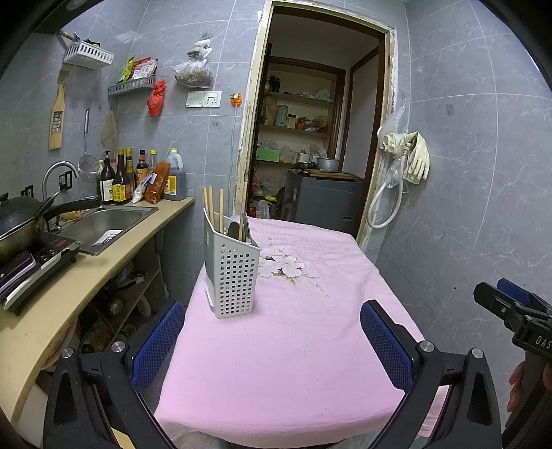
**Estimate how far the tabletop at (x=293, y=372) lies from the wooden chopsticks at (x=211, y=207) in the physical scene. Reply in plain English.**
roughly 12 inches

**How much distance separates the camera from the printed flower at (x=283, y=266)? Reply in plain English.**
It's about 22 inches away.

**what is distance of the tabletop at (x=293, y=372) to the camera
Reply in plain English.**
The camera is 11 inches from the tabletop at (x=293, y=372).

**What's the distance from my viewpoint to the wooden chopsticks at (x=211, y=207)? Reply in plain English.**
I'd estimate 15 inches.

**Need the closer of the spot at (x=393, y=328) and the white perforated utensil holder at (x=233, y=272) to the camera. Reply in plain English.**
the spot at (x=393, y=328)

